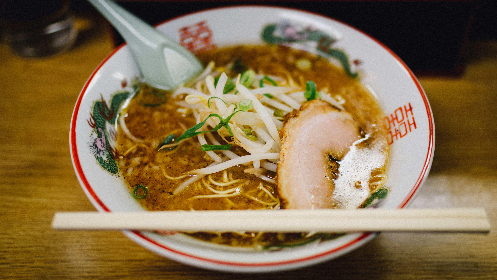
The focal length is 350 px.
the chashu pork slice located at (313, 154) depth estimate ... 8 inches
the sliced green onion located at (200, 125) depth estimate ... 8 inches
the wooden chopstick located at (281, 220) depth estimate ... 6 inches
range the chashu pork slice located at (313, 154) to the sliced green onion located at (200, 125) ... 3 inches
the wooden chopstick located at (281, 220) long side ... 7 inches
